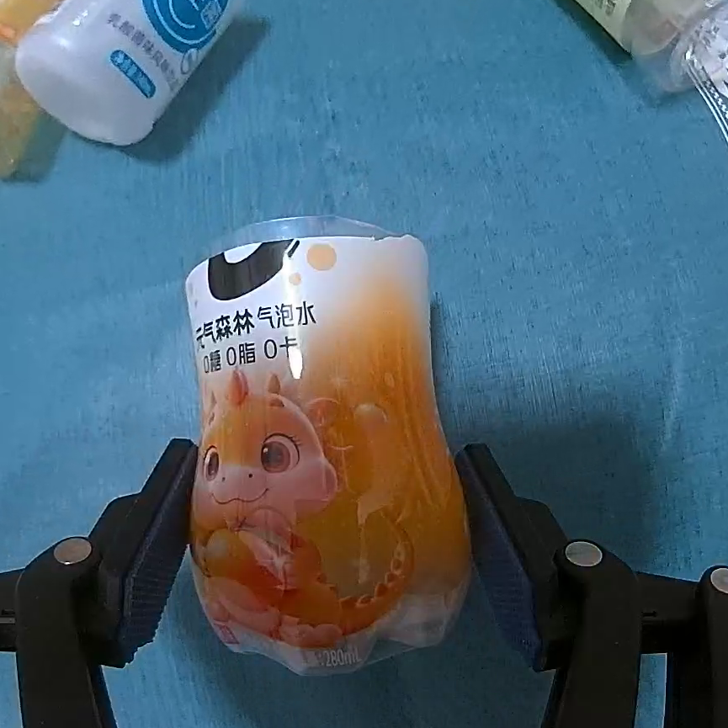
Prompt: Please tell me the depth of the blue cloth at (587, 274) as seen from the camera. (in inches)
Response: 5.7 inches

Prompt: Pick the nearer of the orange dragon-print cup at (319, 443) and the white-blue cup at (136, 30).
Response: The orange dragon-print cup

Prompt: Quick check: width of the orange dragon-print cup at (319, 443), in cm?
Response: 4.6 centimeters

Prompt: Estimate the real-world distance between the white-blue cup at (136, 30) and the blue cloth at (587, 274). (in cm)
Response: 15.8 centimeters

